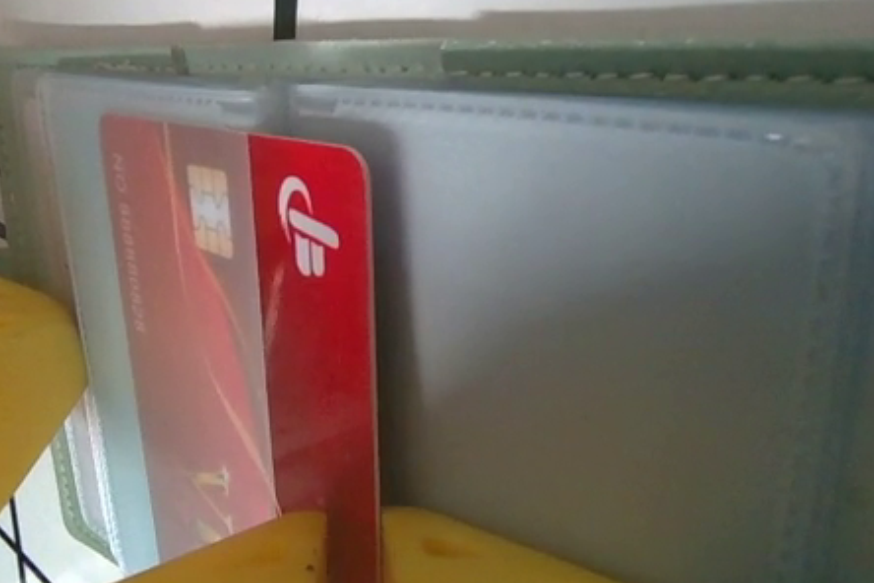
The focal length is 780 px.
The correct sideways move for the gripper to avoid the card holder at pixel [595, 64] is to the left.
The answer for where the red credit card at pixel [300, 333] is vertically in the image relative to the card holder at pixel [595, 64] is down.
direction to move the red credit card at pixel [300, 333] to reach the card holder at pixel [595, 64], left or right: right
